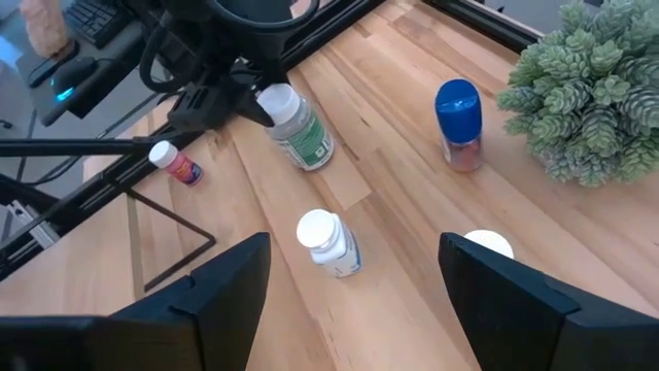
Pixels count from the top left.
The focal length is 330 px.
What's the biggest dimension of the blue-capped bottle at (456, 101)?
0.098 meters
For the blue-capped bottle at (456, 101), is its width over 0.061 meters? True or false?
false
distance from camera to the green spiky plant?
0.238 meters
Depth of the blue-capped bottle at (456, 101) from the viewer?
0.310 meters
